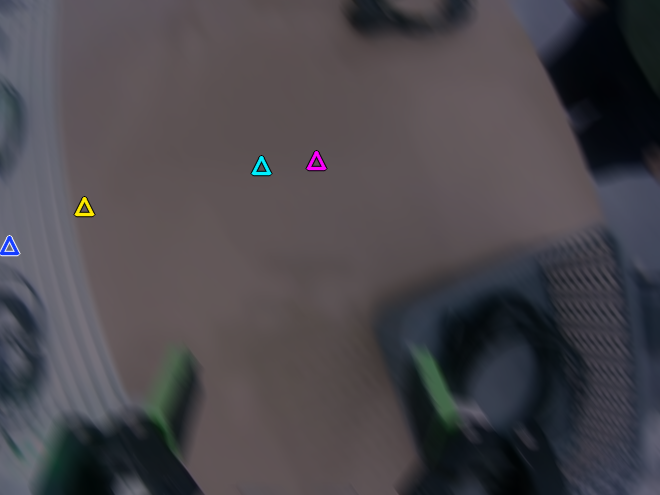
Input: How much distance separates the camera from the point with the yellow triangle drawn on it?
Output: 32.3 cm
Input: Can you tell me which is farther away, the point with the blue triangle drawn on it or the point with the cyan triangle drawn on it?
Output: the point with the blue triangle drawn on it
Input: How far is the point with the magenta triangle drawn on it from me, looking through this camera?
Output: 35.5 cm
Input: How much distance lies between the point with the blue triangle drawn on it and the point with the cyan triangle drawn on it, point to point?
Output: 45.7 cm
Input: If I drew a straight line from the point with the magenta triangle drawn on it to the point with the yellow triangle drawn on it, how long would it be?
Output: 24.3 cm
